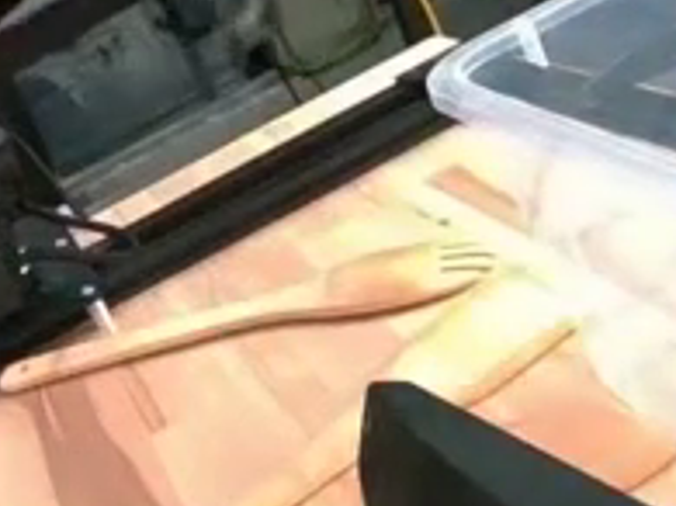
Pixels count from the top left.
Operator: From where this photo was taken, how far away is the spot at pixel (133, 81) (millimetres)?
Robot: 3770 mm.
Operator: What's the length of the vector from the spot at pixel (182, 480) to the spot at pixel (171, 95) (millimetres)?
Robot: 3302 mm.
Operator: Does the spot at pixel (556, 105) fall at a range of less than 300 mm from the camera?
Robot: No.
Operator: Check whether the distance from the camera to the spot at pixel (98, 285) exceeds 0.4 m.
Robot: Yes.
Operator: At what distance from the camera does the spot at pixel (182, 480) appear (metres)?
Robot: 0.536 m.
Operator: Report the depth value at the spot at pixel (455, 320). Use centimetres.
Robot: 57.4 cm.
